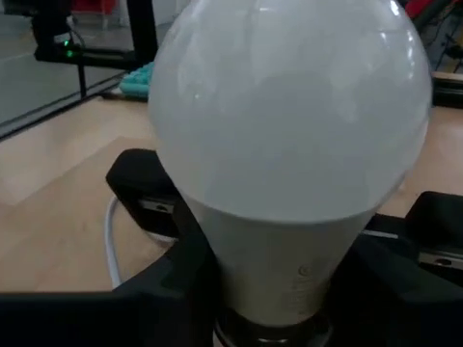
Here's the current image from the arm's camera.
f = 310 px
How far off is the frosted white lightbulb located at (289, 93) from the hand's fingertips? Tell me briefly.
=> My estimate: 7 centimetres.
